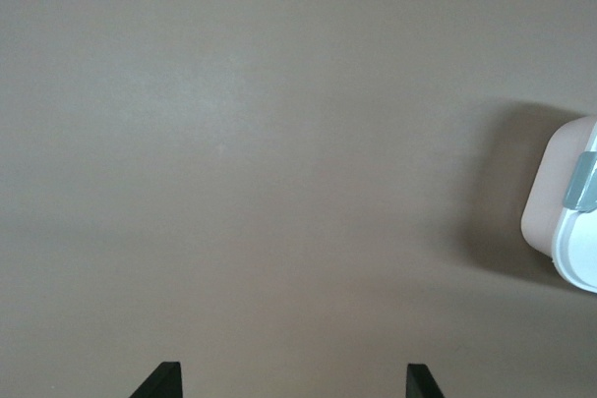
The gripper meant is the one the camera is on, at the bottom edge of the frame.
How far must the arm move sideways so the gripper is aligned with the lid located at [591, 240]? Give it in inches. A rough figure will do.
13 inches to the right, more or less.
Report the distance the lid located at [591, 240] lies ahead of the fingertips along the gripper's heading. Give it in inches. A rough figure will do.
It's 11 inches.
